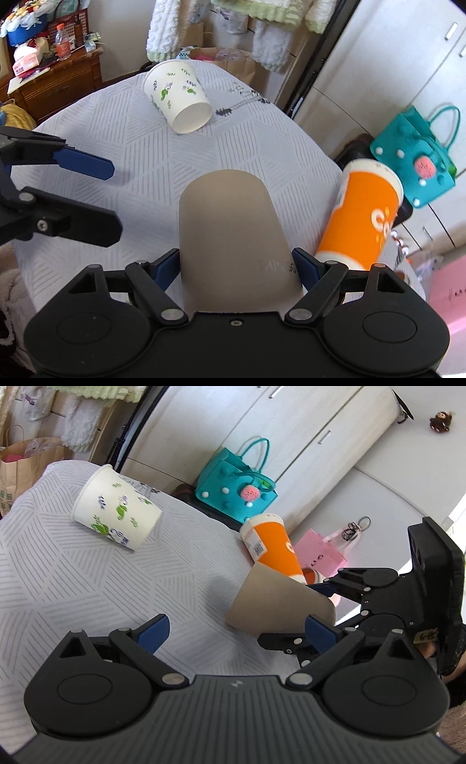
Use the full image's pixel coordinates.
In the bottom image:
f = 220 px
Say how much deeper the orange cup at [271, 546] sits than the tan cup at [277, 607].
[a] 8.6cm
[b] 13.6cm
=> b
What distance separates the teal handbag at [236, 499] from the camera?
[a] 83.7cm
[b] 156.3cm
=> a
what is the distance from camera to the spot at [319, 558] minus the distance to the spot at [193, 463]
[a] 3.6cm
[b] 17.4cm
[c] 7.9cm
=> b
The spot at [320, 595] and the spot at [355, 532]: which is further from the camera?
[a] the spot at [355, 532]
[b] the spot at [320, 595]
=> a
Which is closer to where the photo was taken from, the spot at [379, 432] or the spot at [323, 648]?
[a] the spot at [379, 432]
[b] the spot at [323, 648]
=> b
How far away from the viewer does the spot at [338, 470] sit?
[a] 106.8cm
[b] 191.3cm
[c] 59.6cm
[d] 33.3cm
=> a
